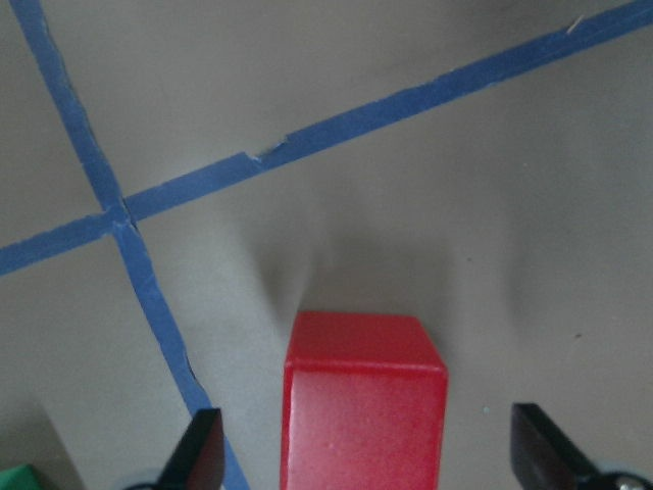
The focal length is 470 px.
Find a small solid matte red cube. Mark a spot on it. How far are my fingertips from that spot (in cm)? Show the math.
Where the fingertips would meet: at (363, 416), depth ≈ 16.0 cm
Small solid matte red cube: at (365, 375), depth ≈ 14.1 cm
Ahead = object depth - fingertip depth = 14.1 - 16.0 = -1.9 cm
Right of the fingertips ≈ -0.1 cm
Down from the fingertips ≈ -1.9 cm
Straight-line distance = √(ahead² + right² + down²) = √((-1.9)² + (-0.1)² + (-1.9)²) = 2.7 cm
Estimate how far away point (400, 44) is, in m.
0.170
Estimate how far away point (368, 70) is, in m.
0.172
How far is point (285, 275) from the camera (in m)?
0.185
